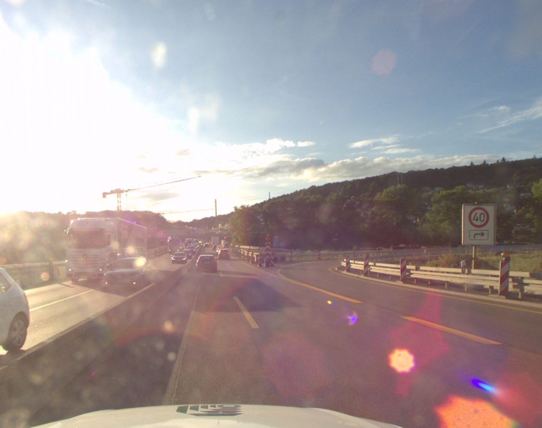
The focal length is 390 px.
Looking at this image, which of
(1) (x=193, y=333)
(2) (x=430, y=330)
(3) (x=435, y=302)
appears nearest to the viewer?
(1) (x=193, y=333)

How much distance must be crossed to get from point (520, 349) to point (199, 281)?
1743 centimetres

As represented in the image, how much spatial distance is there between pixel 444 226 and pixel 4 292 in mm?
15947

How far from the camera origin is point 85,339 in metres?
5.12

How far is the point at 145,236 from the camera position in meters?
36.1

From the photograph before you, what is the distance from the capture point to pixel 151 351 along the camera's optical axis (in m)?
5.97

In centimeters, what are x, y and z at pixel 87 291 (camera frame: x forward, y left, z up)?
(1583, 802, -328)

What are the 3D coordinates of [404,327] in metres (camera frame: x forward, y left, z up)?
(8.63, -2.70, -2.36)

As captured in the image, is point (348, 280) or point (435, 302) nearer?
point (435, 302)

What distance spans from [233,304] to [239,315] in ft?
6.47

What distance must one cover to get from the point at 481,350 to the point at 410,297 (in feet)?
26.3

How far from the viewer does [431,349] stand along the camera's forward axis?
6.63 metres

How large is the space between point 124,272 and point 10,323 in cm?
1228

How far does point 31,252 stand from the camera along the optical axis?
36.3 m

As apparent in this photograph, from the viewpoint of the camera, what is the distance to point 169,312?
10.1 m

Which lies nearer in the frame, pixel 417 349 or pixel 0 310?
pixel 0 310

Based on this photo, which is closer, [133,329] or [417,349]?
[417,349]

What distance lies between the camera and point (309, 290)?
1711cm

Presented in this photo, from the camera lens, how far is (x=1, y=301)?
5342 mm

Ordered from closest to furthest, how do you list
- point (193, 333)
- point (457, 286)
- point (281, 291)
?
point (193, 333) → point (281, 291) → point (457, 286)

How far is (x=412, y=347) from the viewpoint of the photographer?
671 centimetres

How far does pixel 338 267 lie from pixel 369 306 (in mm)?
27271

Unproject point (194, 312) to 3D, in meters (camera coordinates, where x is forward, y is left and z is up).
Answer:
(10.35, 2.11, -2.63)
